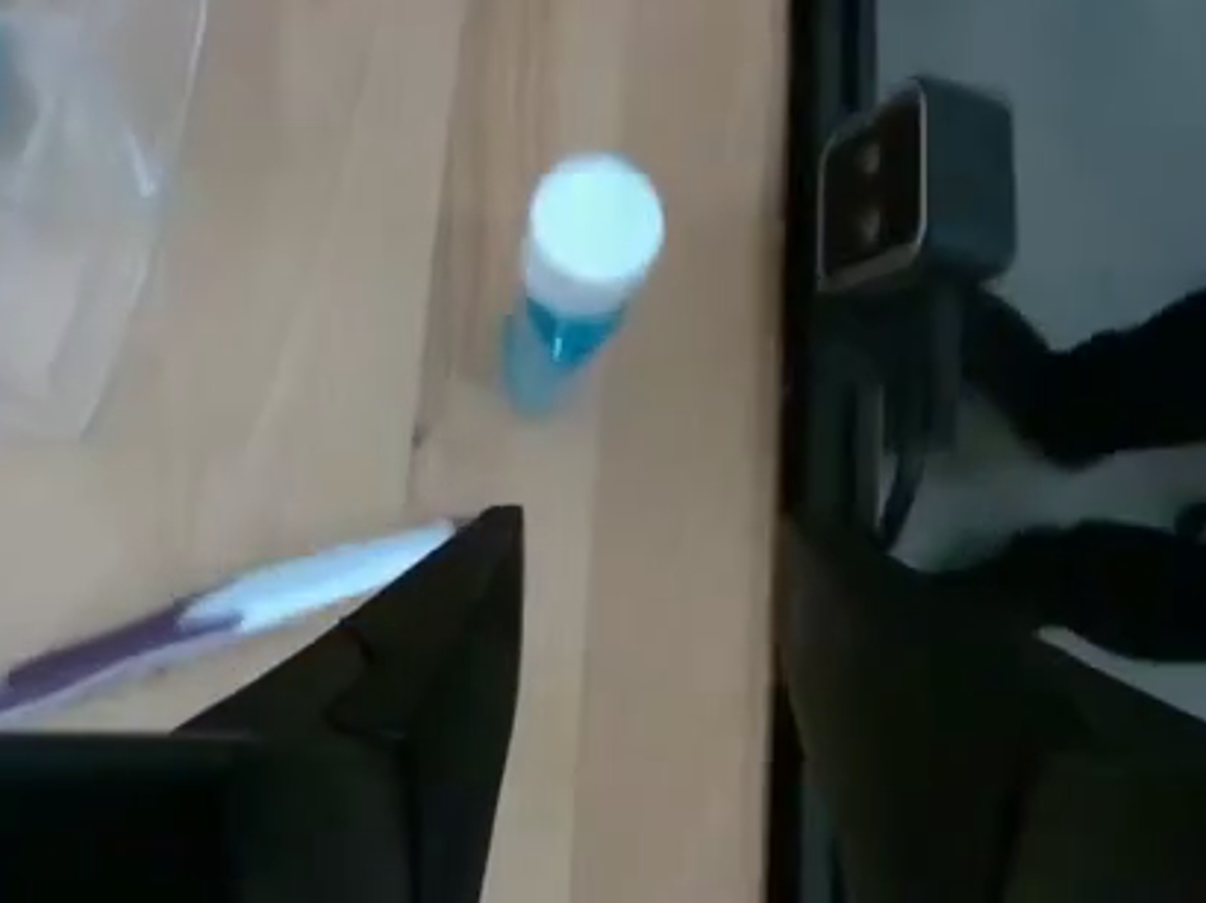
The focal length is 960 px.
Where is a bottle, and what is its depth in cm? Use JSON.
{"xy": [592, 236], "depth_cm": 16.8}
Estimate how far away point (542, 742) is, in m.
0.23
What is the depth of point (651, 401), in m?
0.26
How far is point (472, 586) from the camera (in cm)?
8.1
